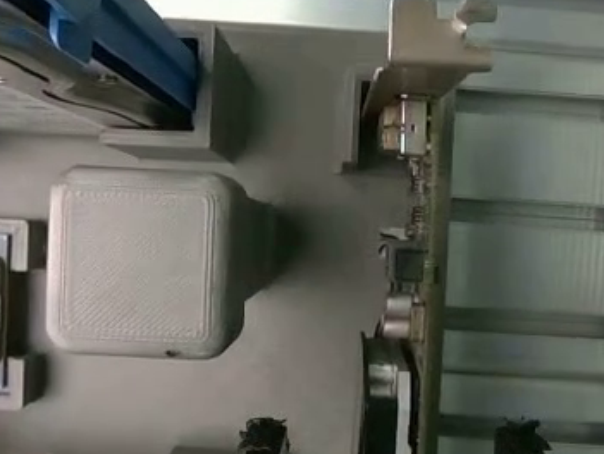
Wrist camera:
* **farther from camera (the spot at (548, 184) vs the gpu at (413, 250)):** the spot at (548, 184)
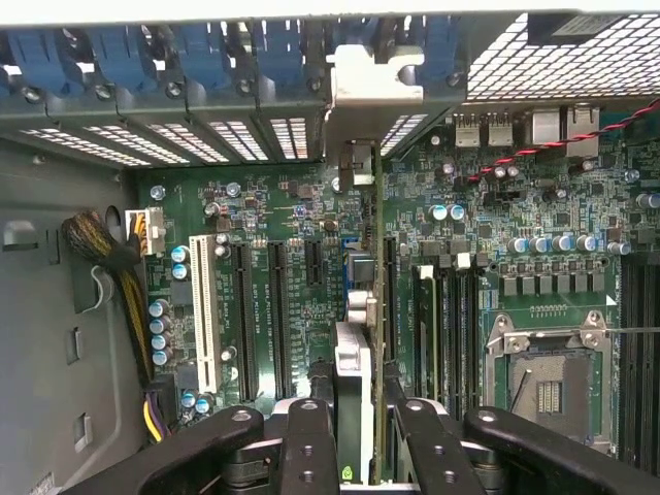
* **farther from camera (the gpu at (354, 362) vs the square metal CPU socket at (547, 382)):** the square metal CPU socket
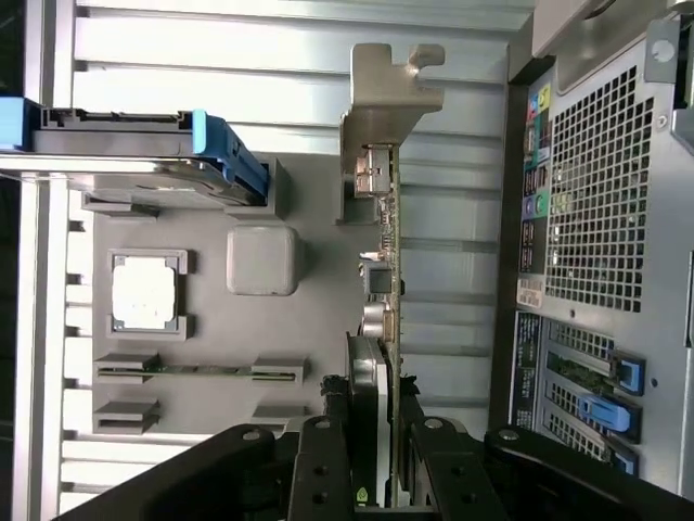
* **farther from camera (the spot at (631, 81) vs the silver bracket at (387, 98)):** the spot at (631, 81)
